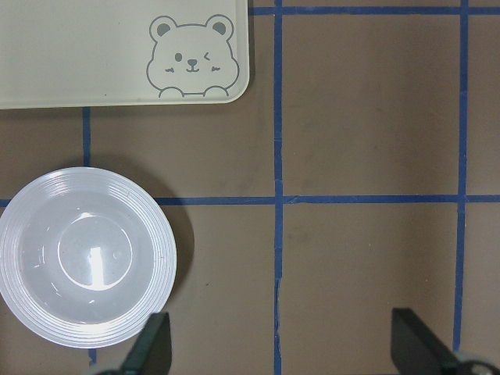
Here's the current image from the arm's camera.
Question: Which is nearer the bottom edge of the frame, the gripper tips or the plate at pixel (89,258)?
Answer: the gripper tips

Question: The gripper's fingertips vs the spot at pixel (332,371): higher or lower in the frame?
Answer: higher

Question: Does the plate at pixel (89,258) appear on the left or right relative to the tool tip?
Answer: left

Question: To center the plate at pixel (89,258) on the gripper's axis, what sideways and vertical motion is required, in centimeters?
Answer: 22.3 cm left, 6.8 cm down

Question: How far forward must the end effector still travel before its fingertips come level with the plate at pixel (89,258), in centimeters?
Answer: 30.4 cm

